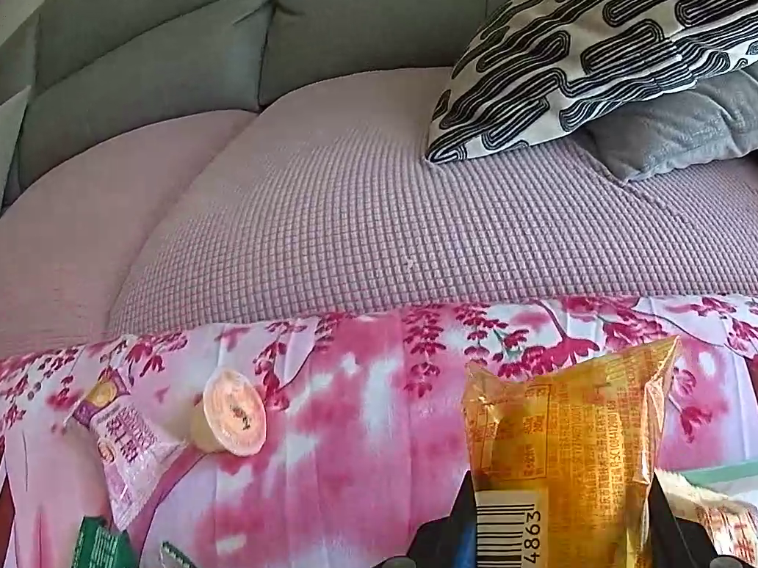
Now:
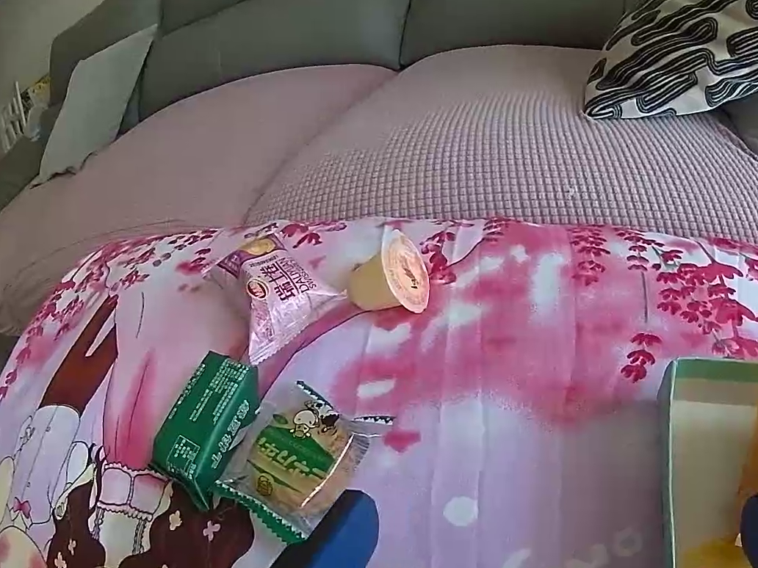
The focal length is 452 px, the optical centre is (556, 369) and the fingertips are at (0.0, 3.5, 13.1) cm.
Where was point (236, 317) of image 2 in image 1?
[102, 466]
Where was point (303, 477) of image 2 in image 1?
out of view
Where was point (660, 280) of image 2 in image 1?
[502, 375]
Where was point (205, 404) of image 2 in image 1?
out of view
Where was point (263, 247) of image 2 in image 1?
[106, 395]
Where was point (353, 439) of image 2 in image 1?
out of view
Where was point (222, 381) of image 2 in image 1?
[100, 553]
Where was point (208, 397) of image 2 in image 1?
out of view
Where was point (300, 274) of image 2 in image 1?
[140, 426]
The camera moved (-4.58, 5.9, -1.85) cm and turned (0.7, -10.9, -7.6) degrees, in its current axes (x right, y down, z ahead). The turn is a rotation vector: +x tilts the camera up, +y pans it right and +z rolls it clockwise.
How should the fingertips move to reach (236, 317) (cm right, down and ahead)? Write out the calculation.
Match in image 1: (102, 466)
Lens distortion: too large to triangulate
Estimated depth ≈ 23.2 cm
Right of the camera ≈ -20.1 cm
Down from the camera ≈ -3.3 cm
Offset = (right, down, depth) − fingertips = (-20.1, -3.3, 23.2) − (0.0, 3.5, 13.1) = (-20.1, -6.8, 10.1) cm
If I closed now, would that point be between the fingertips? no
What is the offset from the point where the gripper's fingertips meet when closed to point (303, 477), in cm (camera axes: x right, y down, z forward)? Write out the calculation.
Match in image 1: out of view, so can't triangulate
Estimated depth ≈ 16.1 cm
Right of the camera ≈ -10.4 cm
Down from the camera ≈ 4.4 cm
Offset = (right, down, depth) − fingertips = (-10.4, 4.4, 16.1) − (0.0, 3.5, 13.1) = (-10.4, 0.9, 3.0) cm
If I closed now, would that point be between the fingertips? no
